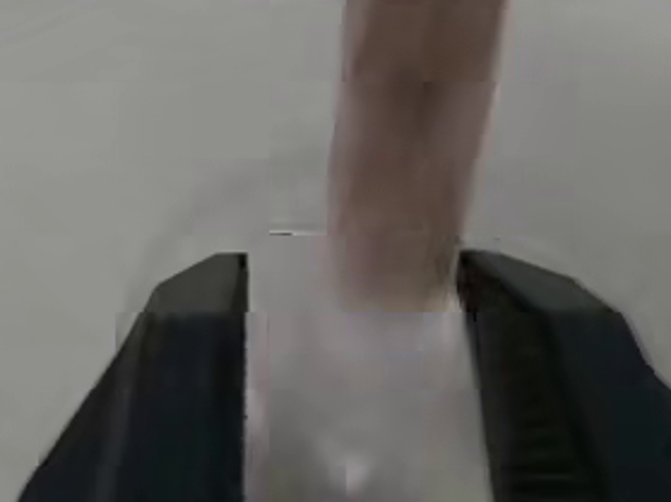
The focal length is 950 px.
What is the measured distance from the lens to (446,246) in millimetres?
101

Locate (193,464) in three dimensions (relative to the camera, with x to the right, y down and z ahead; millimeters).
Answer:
(-10, 15, 66)

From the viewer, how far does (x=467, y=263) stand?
9.3 centimetres

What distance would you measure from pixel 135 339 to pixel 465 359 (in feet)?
0.12

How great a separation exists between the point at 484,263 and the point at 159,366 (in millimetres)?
34

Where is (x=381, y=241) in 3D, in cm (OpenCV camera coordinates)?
(0.5, -0.1, 10.2)

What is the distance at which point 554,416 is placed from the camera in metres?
0.07

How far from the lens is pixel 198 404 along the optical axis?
0.233 ft

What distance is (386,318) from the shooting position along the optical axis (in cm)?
10.0

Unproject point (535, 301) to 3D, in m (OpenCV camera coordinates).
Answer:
(0.017, 0.004, 0.082)

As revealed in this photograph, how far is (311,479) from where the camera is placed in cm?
10.0

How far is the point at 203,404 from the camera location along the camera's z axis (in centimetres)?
7.1

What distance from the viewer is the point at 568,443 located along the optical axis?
7.0 cm

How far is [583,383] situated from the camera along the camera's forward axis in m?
0.07
